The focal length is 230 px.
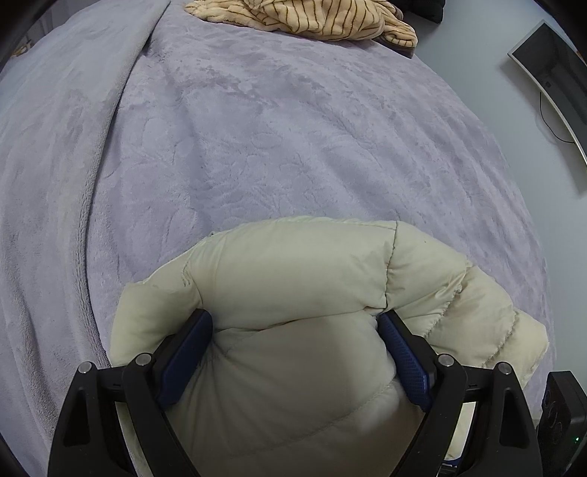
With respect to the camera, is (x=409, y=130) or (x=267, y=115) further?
(x=409, y=130)

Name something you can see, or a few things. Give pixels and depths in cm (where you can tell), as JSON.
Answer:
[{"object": "wall-mounted screen", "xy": [554, 87]}, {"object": "cream puffer jacket", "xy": [314, 293], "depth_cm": 9.7}, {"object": "lilac blanket", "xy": [277, 136], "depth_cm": 17.0}, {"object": "striped beige garment", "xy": [303, 12]}]

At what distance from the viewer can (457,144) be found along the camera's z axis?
271 mm

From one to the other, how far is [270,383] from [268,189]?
0.120m

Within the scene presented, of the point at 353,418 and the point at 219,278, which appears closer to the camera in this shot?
the point at 353,418

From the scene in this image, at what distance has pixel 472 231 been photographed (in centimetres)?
22.2

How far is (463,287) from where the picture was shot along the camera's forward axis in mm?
97

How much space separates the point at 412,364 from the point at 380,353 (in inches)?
0.76

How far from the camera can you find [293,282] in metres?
0.096

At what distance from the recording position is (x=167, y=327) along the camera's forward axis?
8.6 centimetres

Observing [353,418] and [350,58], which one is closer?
[353,418]

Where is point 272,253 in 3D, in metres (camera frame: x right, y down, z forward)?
(-0.009, 0.007, 0.099)

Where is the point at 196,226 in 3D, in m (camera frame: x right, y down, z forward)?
(-0.060, -0.008, 0.134)

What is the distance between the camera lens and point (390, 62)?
0.333 m

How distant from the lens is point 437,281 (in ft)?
0.327

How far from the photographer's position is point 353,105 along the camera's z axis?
0.218 metres

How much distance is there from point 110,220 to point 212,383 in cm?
12.0

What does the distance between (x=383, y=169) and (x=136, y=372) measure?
0.227m
